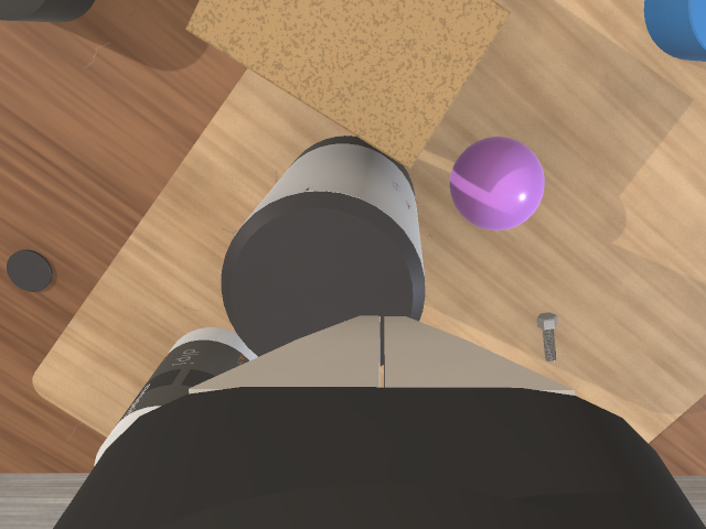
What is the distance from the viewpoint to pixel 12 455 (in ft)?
1.253

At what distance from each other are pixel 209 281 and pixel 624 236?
0.708ft

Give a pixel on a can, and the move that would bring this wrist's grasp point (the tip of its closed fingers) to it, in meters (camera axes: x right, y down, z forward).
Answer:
(325, 248), offset (-0.015, -0.019, 0.048)

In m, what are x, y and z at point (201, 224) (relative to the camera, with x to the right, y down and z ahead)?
(-0.077, -0.020, 0.322)

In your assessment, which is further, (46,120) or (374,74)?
(46,120)

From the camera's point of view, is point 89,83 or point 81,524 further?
point 89,83

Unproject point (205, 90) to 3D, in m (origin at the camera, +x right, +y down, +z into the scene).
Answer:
(-0.070, -0.082, 0.300)

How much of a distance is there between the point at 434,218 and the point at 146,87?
152 mm

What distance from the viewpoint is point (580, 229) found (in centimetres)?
31.0

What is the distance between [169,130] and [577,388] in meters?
0.254

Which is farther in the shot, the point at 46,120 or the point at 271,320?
the point at 46,120

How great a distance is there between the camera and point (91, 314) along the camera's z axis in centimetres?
34.4

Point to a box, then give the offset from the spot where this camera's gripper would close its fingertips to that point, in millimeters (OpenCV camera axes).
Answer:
[360, 57], offset (-4, -89, 80)

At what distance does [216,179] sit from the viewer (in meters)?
0.313

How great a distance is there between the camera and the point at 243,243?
0.195 metres

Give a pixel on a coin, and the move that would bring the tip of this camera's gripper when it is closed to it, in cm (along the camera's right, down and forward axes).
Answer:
(29, 270), offset (-17.6, -1.1, 19.2)

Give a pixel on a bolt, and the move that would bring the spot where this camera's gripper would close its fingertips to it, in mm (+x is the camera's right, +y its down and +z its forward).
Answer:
(548, 336), offset (96, 24, 179)

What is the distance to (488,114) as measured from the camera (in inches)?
11.56

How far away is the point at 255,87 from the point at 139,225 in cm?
9.3

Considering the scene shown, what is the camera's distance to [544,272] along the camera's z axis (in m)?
0.319

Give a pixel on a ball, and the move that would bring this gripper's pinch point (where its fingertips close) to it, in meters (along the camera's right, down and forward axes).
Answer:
(496,183), offset (0.054, -0.049, 0.117)

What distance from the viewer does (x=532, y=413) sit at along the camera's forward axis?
71 mm
